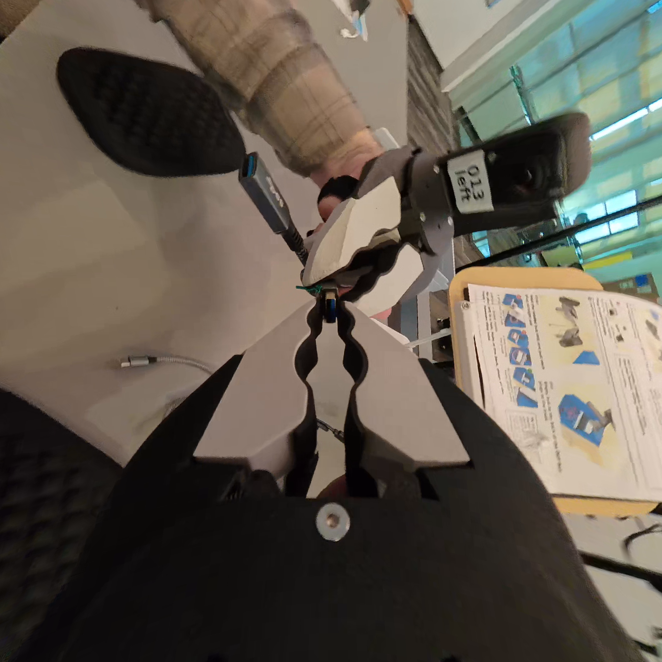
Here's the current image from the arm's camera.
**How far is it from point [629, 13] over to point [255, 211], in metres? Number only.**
6.283

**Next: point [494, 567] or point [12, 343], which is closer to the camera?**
point [494, 567]

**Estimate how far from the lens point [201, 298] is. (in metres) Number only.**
0.321

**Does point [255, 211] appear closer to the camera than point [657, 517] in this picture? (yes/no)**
yes

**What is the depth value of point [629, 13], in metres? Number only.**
3.514

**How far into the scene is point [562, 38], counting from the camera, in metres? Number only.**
3.751

